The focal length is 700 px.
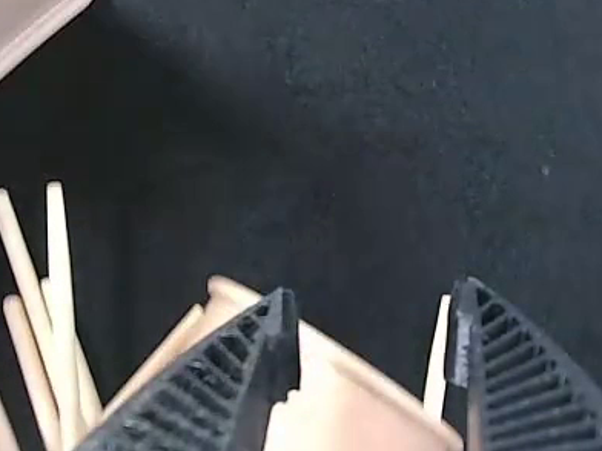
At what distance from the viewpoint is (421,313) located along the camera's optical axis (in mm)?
212

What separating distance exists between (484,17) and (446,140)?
0.052 meters

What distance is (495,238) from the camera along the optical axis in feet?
0.716

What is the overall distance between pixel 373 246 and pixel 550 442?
131mm

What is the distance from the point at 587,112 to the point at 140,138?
0.503 ft

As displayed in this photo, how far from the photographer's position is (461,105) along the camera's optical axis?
0.235 metres

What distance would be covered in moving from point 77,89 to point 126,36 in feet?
0.088

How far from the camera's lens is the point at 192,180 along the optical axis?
0.780ft

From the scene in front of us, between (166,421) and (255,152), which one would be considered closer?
(166,421)

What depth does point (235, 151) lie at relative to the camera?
0.240m

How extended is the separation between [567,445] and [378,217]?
138 millimetres

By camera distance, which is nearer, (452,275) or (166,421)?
(166,421)

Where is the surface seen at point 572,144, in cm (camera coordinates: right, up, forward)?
(9.0, 2.7, 22.7)

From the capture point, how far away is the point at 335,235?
22.4cm

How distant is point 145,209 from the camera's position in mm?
236

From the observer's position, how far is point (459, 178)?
0.226m

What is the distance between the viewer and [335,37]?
0.250m

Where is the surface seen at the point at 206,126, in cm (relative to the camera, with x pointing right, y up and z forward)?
(-3.3, 3.4, 24.4)

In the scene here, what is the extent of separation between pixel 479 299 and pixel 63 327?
143 mm

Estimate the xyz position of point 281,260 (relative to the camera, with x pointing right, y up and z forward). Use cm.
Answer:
(-0.6, -1.1, 22.3)
